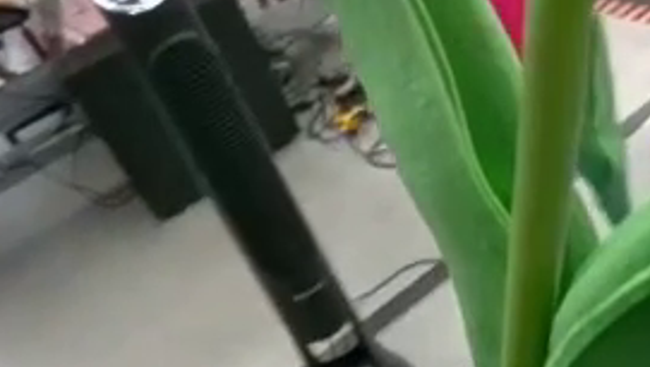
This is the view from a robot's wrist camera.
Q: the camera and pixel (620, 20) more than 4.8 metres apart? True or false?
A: False
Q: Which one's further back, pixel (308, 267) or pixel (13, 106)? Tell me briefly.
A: Pixel (13, 106) is the more distant one.
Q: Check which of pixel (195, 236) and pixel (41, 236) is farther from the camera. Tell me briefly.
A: It would be pixel (41, 236).
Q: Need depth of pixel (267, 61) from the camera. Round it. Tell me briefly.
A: Looks like 2.7 metres.
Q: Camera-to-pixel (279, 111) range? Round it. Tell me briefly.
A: 2.8 metres.
